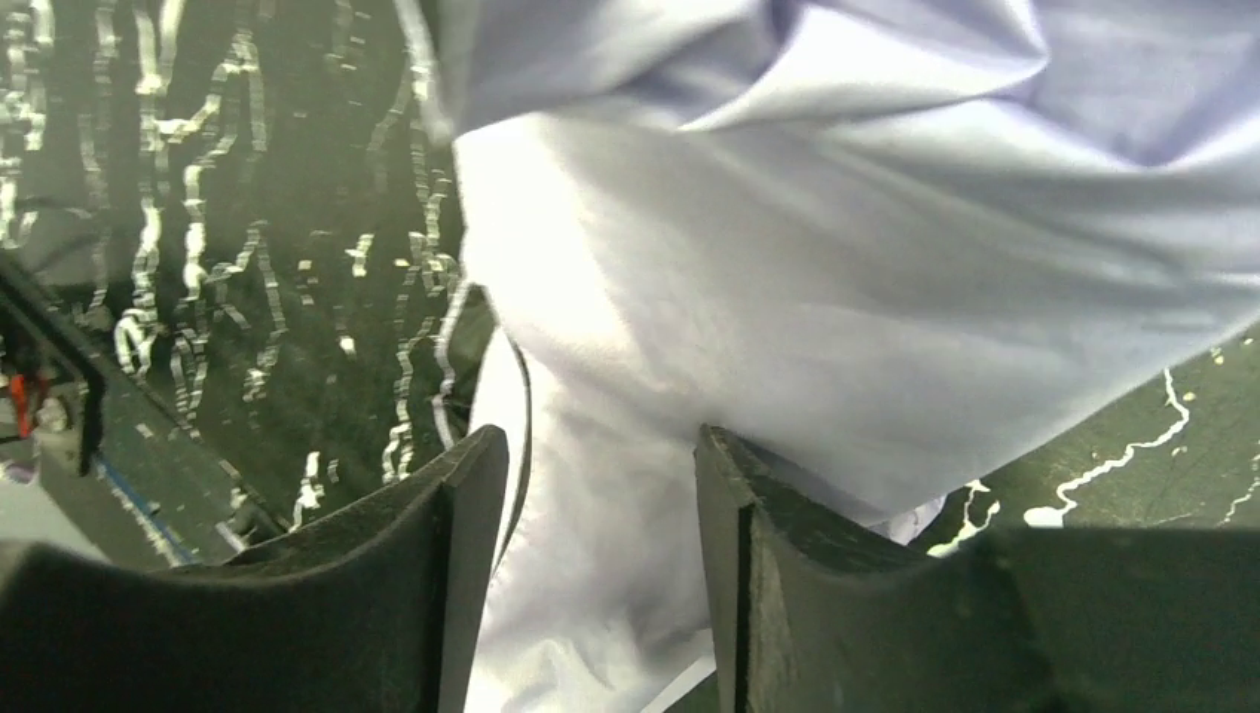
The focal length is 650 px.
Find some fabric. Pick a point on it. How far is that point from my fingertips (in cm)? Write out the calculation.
Where the fingertips would meet: pixel (597, 439), depth ≈ 14.9 cm
Fabric: pixel (886, 211), depth ≈ 13.4 cm
Forward = object depth − fingertip depth = 13.4 − 14.9 = -1.5 cm
Right of the fingertips ≈ 6.1 cm
Down from the fingertips ≈ -4.9 cm
Straight-line distance = √(forward² + right² + down²) = √((-1.5)² + 6.1² + (-4.9)²) = 8.0 cm
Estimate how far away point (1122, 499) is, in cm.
13.1
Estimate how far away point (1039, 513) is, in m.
0.138
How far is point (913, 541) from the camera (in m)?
0.152
